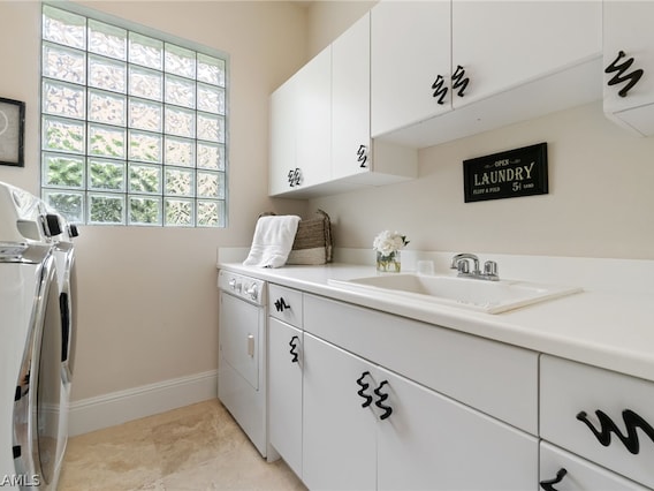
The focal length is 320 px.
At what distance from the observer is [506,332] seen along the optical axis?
1.99ft

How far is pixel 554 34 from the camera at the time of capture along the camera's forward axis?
86 cm

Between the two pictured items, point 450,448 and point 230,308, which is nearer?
point 450,448

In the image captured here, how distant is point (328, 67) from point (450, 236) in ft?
3.62

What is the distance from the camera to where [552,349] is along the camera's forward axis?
550 millimetres

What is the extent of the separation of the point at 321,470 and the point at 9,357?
3.34ft

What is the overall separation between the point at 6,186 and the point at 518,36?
53.7 inches

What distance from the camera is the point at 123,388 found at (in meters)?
1.89

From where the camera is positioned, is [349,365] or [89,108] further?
[89,108]

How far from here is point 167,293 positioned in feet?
6.61

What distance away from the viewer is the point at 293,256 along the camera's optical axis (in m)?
2.05

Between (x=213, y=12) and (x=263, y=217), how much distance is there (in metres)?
1.44

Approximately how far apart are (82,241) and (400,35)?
1911mm

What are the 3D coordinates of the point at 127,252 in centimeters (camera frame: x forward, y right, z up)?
(189, -119, -5)

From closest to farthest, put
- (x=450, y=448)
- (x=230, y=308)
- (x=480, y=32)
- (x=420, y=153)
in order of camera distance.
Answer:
(x=450, y=448), (x=480, y=32), (x=420, y=153), (x=230, y=308)

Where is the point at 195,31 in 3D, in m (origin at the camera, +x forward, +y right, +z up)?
(2.09, -0.87, 1.41)

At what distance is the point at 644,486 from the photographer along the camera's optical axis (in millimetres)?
472

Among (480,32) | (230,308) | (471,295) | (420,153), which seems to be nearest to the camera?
(480,32)

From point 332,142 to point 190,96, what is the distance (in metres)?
1.14

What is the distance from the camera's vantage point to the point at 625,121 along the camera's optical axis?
846 mm

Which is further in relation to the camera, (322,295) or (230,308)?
(230,308)

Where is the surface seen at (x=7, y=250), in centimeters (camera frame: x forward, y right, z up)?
(67, -68, -1)

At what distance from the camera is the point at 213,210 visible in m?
2.21
